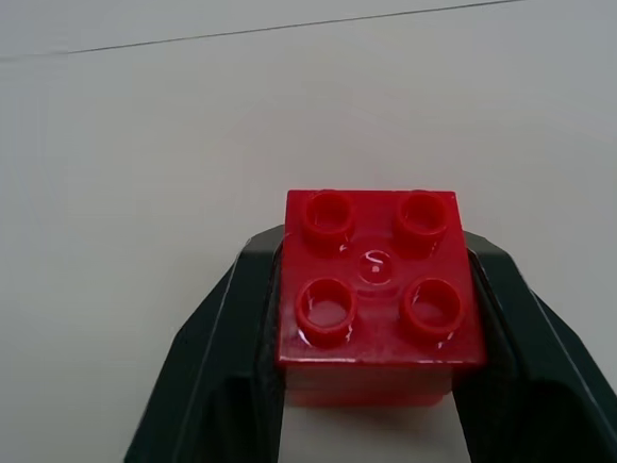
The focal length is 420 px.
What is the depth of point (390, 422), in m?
0.082
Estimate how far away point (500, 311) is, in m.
0.063
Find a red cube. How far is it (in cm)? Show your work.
Location: (379, 318)
Edge pixels: (281, 298), (474, 298)
Span in the image = 474 - 281 = 193 px
Real span ≈ 3.1 cm
Distance from the camera = focal length × real span / span in the image = 420 × 3.1 / 193 = 6.7 cm
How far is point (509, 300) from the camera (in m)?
0.065
